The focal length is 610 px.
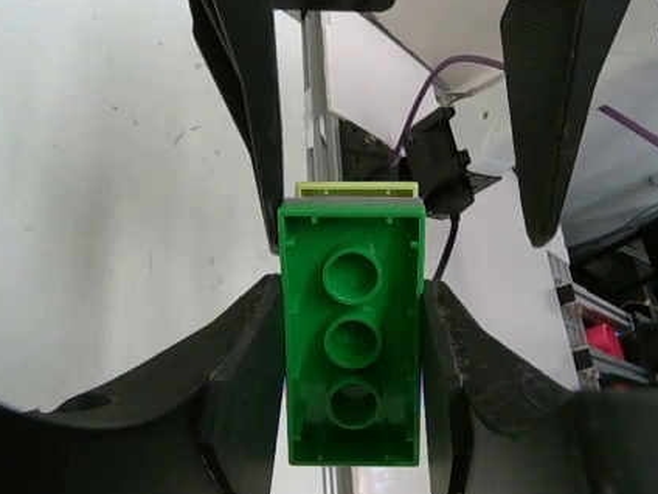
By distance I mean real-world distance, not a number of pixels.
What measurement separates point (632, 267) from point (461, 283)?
196.9cm

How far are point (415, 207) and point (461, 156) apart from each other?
0.412 m

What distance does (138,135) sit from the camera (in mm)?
464

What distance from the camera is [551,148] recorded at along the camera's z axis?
0.488 ft

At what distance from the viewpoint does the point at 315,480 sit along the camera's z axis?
46.6cm

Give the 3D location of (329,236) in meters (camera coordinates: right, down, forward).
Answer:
(0.000, -0.002, 0.136)

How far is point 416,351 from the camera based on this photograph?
138mm

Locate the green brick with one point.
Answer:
(353, 336)

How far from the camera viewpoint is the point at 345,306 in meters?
0.141

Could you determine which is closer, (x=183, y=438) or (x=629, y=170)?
(x=183, y=438)

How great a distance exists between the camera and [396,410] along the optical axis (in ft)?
0.474

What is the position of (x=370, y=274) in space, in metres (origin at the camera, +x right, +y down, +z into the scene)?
(0.009, 0.006, 0.136)

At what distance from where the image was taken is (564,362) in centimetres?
87.6

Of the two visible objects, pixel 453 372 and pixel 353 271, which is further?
pixel 353 271

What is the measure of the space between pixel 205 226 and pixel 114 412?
414 mm

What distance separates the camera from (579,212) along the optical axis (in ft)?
8.954

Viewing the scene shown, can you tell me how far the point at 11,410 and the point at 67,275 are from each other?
36.8cm

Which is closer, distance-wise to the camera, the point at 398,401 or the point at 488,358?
the point at 488,358
